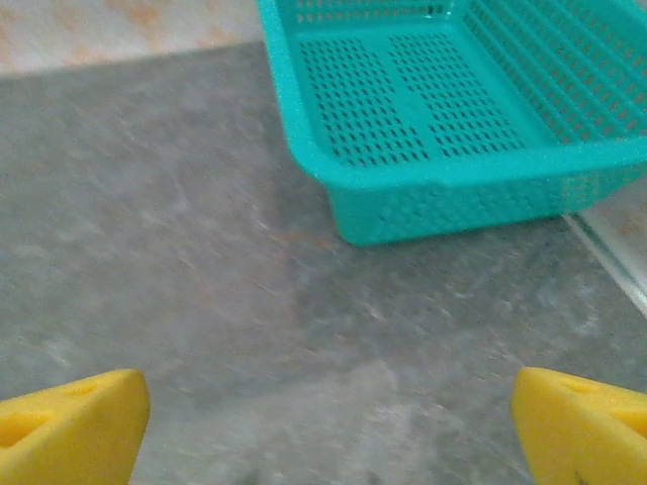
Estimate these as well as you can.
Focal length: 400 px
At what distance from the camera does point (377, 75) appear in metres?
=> 0.39 m
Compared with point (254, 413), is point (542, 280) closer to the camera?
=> no
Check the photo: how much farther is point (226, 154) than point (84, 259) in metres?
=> 0.06 m
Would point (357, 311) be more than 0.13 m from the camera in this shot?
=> yes
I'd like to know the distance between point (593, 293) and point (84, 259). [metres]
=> 0.34 m
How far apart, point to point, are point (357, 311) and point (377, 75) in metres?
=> 0.25 m
